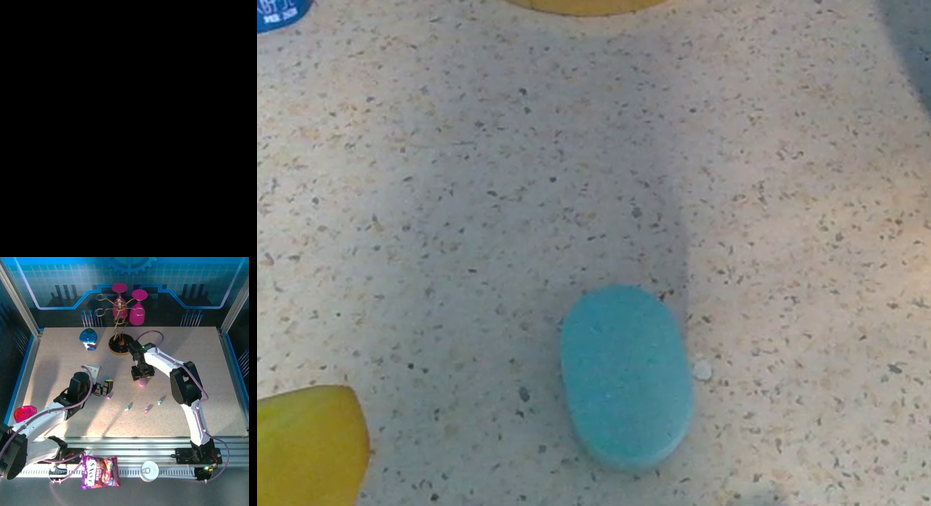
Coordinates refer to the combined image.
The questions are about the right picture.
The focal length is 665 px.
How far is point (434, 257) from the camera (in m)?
0.258
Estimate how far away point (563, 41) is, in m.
0.331
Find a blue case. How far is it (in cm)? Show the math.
Location: (629, 375)
Opposite edges: (610, 285), (643, 469)
Size in pixels = √((643 − 610)² + (469 − 285)²) = 187 px
Real size ≈ 6.0 cm
Distance from the camera = focal length × real size / size in pixels = 665 × 6.0 / 187 = 21.3 cm
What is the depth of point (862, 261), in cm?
27.5
